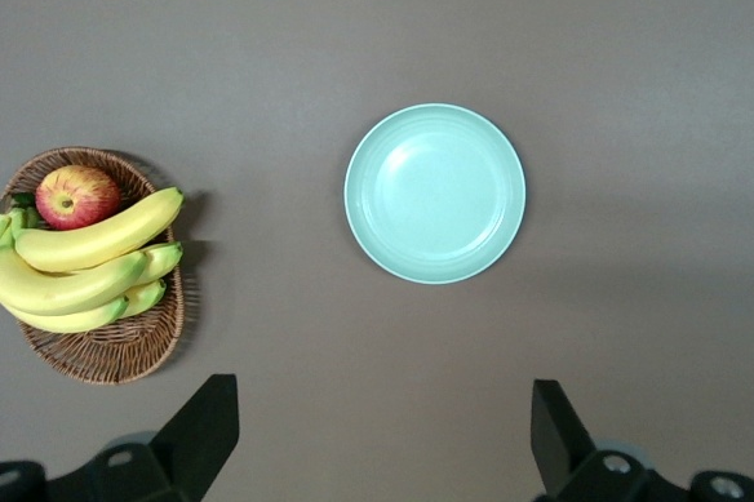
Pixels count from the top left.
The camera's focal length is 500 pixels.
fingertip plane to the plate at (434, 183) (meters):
0.411
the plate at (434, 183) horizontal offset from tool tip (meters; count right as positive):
+0.029
